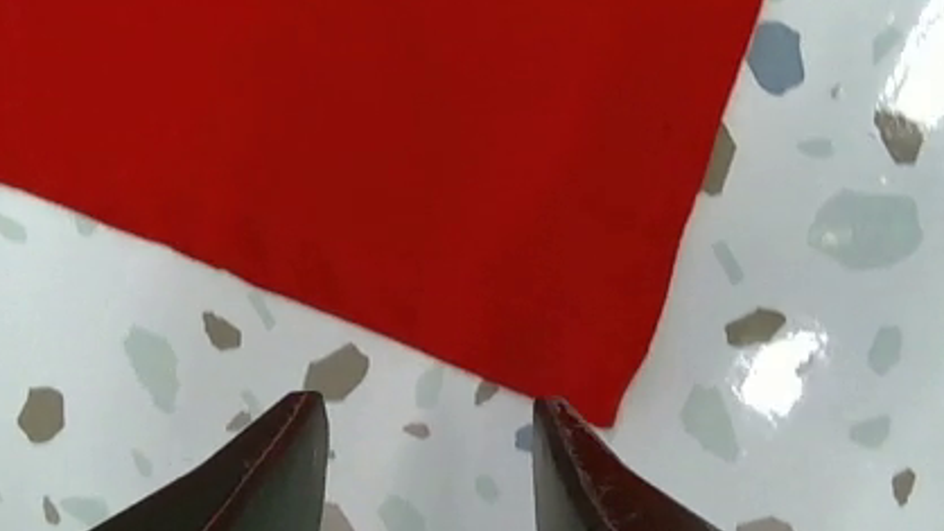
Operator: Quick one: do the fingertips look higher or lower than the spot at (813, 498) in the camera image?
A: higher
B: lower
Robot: A
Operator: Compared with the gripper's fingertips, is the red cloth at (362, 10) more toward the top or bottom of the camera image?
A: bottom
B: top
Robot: B
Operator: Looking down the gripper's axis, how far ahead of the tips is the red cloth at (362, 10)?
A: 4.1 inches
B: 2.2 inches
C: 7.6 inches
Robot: A
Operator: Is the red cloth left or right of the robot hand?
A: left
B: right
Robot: A
